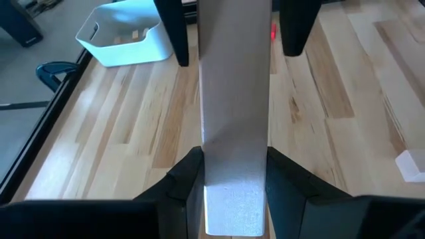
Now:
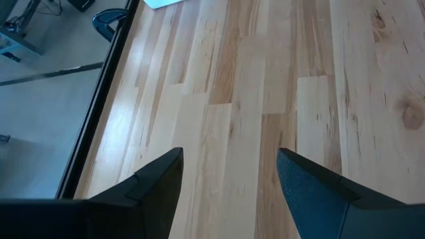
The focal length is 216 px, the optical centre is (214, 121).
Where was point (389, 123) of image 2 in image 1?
hidden
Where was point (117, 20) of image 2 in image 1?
[65, 73]
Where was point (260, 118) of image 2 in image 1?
hidden
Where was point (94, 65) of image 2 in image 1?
[30, 104]
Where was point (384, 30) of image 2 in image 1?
[298, 113]
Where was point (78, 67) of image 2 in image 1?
[8, 104]
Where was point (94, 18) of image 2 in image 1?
[39, 68]
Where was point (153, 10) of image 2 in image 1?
[105, 68]
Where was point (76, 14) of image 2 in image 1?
[16, 48]
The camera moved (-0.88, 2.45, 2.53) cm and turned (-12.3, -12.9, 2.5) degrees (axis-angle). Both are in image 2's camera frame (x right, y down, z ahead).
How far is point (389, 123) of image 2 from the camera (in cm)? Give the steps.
Same point in image 1: hidden, so can't triangulate
Depth: about 22.2 cm
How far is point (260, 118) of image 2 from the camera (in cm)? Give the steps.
Same point in image 1: hidden, so can't triangulate
Depth: about 28.4 cm
